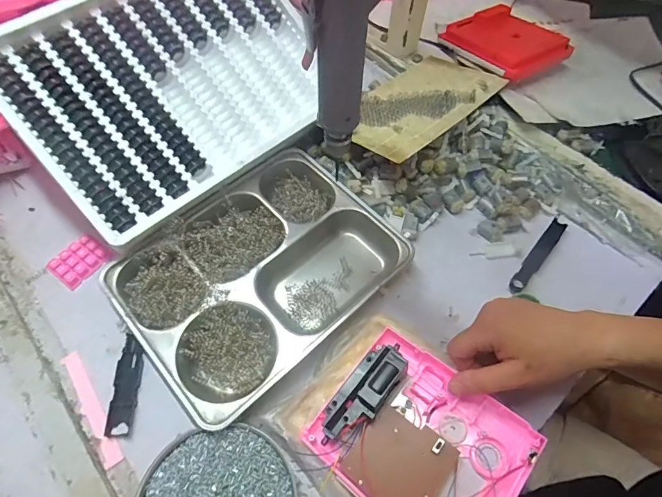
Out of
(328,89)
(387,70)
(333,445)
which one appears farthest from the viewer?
(387,70)

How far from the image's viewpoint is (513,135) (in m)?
0.57

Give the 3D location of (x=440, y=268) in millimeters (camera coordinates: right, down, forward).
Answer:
(130, 24, 482)

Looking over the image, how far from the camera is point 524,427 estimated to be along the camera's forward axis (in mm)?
343

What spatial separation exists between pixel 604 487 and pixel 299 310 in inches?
13.66

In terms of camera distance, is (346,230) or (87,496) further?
(346,230)

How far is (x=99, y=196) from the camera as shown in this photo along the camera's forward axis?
0.43 m

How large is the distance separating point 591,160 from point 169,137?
53.8cm

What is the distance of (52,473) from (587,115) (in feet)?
2.56

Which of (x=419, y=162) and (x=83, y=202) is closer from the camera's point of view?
(x=83, y=202)

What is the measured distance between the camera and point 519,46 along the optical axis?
1.997ft

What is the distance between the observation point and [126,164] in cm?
44.3

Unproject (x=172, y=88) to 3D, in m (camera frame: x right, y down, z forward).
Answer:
(-0.185, -0.187, 0.473)

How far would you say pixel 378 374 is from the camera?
1.149 feet

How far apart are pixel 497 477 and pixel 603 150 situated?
0.46 m

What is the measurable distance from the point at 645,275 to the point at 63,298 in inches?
26.48

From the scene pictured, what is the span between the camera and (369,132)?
1.648 feet

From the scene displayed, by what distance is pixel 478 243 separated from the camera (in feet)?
1.63

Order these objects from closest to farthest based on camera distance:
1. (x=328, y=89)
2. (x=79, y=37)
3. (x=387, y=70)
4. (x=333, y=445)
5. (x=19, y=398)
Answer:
(x=328, y=89), (x=333, y=445), (x=19, y=398), (x=79, y=37), (x=387, y=70)

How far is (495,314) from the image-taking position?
356 millimetres

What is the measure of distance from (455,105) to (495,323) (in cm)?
32.4

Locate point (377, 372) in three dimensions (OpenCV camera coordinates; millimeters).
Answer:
(40, 108, 351)

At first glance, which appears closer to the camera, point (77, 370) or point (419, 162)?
point (77, 370)
